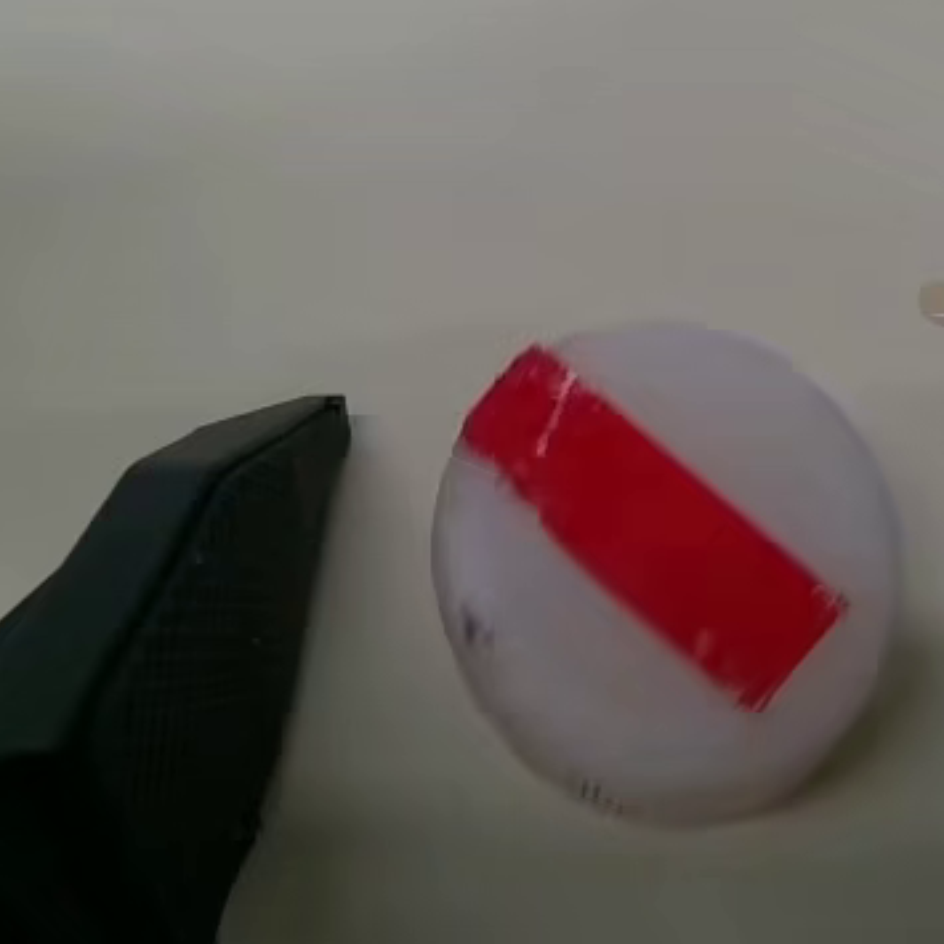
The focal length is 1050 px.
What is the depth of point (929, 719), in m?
0.087
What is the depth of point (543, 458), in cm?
8.4
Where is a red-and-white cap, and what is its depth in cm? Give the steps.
Position in the image: (668, 559)
Endpoints: (666, 325), (666, 820)
Span in pixels = 820 - 325 = 495 px
Physical span ≈ 4.0 cm
Distance from the camera = focal length * physical span / span in pixels = 1050 * 4.0 / 495 = 8.5 cm
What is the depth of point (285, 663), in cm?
7.8
